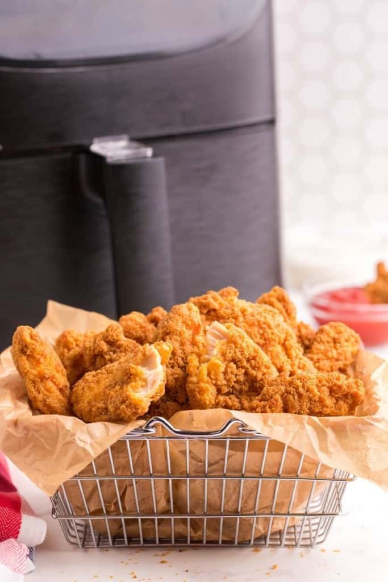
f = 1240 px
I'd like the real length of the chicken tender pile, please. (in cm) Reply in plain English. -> 22.6 centimetres, roughly.
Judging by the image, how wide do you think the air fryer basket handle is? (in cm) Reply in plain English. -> Looks like 5.2 centimetres.
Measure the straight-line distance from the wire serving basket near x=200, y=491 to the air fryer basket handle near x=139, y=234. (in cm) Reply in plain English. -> That's roughly 35.4 centimetres.
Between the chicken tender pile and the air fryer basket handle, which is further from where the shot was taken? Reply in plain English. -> Probably the air fryer basket handle.
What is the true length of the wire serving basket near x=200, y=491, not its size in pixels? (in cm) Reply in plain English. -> I'd put the wire serving basket near x=200, y=491 at 19.3 centimetres.
